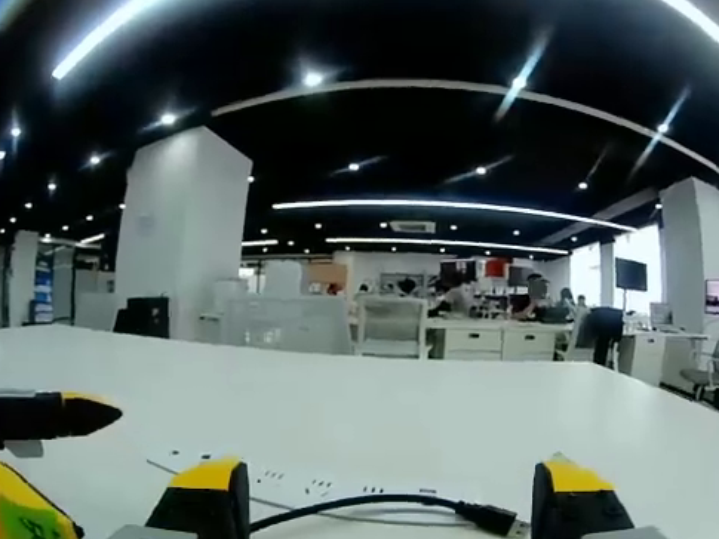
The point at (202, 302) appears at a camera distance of 2.670 m.
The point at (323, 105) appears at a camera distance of 3.063 m.
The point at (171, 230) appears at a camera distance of 2.412 m.
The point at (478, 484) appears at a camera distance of 0.200 m.
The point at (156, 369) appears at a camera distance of 0.527 m.
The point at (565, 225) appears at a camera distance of 4.769 m.
